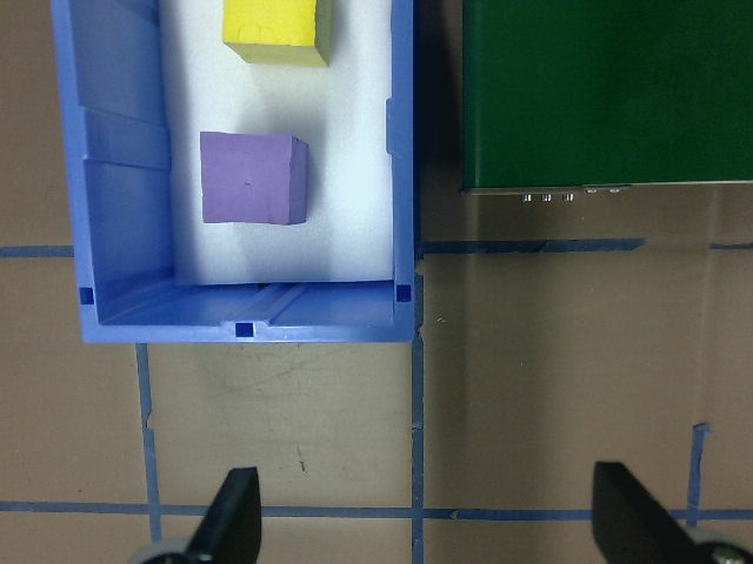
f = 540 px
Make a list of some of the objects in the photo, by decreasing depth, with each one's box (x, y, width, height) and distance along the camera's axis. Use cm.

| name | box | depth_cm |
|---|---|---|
| white foam sheet | [159, 0, 234, 284] | 39.9 |
| green box | [464, 0, 289, 193] | 35.3 |
| purple foam block | [200, 132, 108, 92] | 35.1 |
| blue plastic bin | [52, 0, 363, 342] | 34.2 |
| yellow foam block | [222, 0, 110, 66] | 33.7 |

